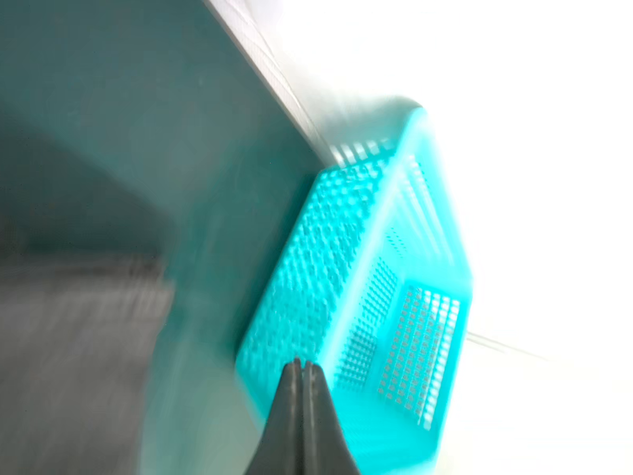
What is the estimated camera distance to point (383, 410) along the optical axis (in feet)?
1.231

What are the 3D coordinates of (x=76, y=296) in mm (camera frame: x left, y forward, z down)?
(124, 133, 29)

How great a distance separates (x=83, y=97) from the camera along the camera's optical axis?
4.94 inches

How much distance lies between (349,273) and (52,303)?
15.6 cm

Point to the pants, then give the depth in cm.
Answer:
[31, 350], 12.2 cm

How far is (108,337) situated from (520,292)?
46.8 centimetres

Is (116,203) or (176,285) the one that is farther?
(176,285)

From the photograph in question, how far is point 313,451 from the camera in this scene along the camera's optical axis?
0.062m

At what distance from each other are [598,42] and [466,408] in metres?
0.732

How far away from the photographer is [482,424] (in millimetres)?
621

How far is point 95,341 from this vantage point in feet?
0.464

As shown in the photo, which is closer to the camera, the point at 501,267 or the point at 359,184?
the point at 359,184

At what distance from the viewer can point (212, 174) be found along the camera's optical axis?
17.9 centimetres

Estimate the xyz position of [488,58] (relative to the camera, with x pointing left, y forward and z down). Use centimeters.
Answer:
(-8.9, 14.0, -8.7)

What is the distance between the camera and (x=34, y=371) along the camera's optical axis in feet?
0.406

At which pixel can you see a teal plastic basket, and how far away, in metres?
(318,268), 0.197 metres

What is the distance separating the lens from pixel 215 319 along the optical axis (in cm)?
19.6

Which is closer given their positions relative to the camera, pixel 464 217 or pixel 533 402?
pixel 464 217
